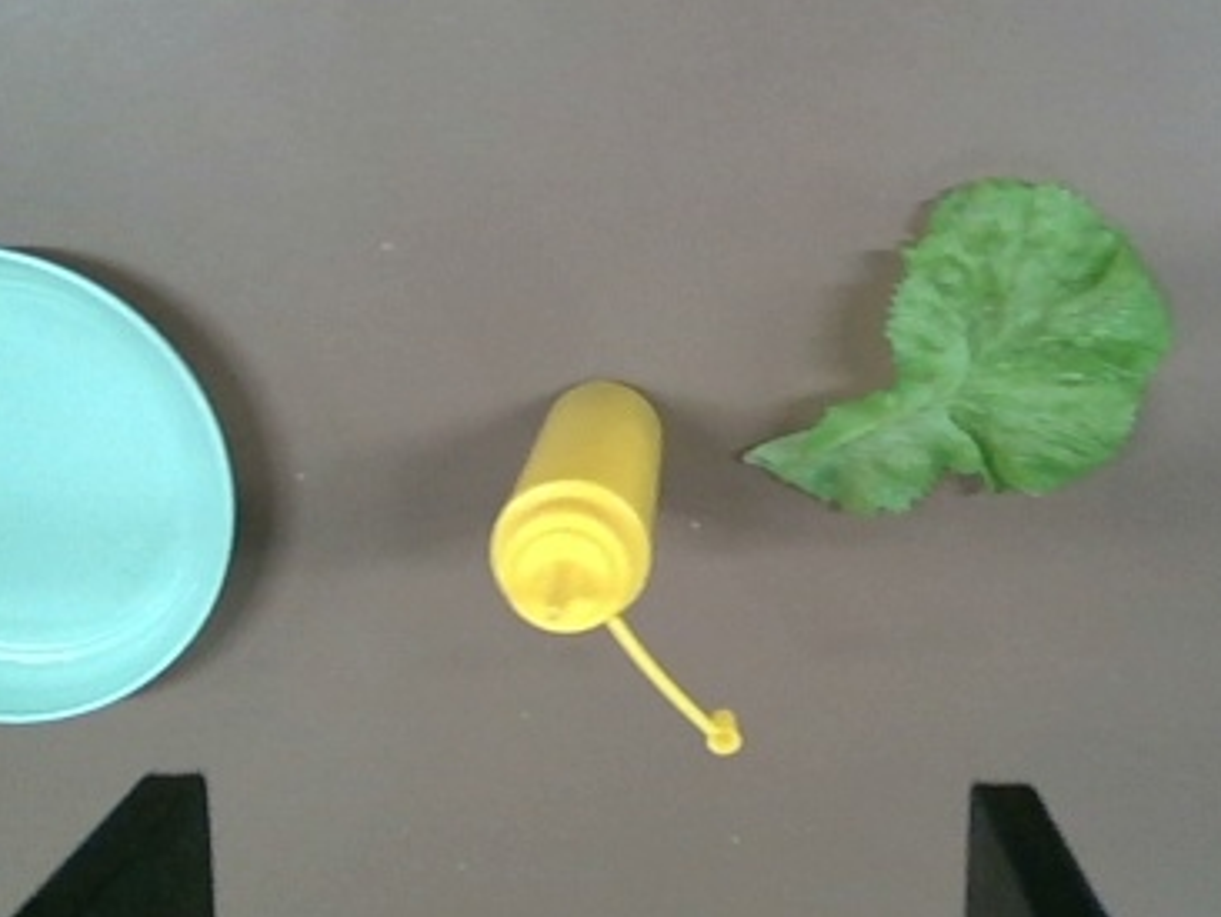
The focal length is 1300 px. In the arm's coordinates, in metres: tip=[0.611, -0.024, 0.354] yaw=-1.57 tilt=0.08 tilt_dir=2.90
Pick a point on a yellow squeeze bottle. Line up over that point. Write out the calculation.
Yellow squeeze bottle: at (575, 515)
Spot straight below the gripper: (664, 324)
Offset right in the picture ≈ -0.023 m
Offset up in the picture ≈ -0.031 m
Picture right, in the arm's axes = (cos(yaw), sin(yaw)) = (cos(-1.57), sin(-1.57)) = (0.001, -1.000)
Picture up, in the arm's axes = (-sin(yaw), cos(yaw)) = (1.000, 0.001)
Move = offset right * picture right + offset up * picture up = -0.023 * (0.001, -1.000) + (-0.031) * (1.000, 0.001) = (-0.031, 0.023) m
Target = tip + move = (0.611, -0.024) + (-0.031, 0.023) = (0.580, -0.001) m
Distance to move = sqrt((-0.031)^2 + 0.023^2) = 0.039 m
Lined up to begin with (within 0.02 m)? 0.039 >= 0.02, so no
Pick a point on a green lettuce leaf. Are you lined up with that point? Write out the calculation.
Green lettuce leaf: at (1012, 348)
Spot straight below the gripper: (664, 324)
Offset right in the picture ≈ 0.135 m
Offset up in the picture ≈ -0.009 m
Picture right, in the arm's axes = (cos(yaw), sin(yaw)) = (cos(-1.57), sin(-1.57)) = (0.001, -1.000)
Picture up, in the arm's axes = (-sin(yaw), cos(yaw)) = (1.000, 0.001)
Move = offset right * picture right + offset up * picture up = 0.135 * (0.001, -1.000) + (-0.009) * (1.000, 0.001) = (-0.009, -0.135) m
Target = tip + move = (0.611, -0.024) + (-0.009, -0.135) = (0.602, -0.159) m
Distance to move = sqrt((-0.009)^2 + (-0.135)^2) = 0.135 m
Lined up (within 0.02 m)? 0.135 >= 0.02, so no
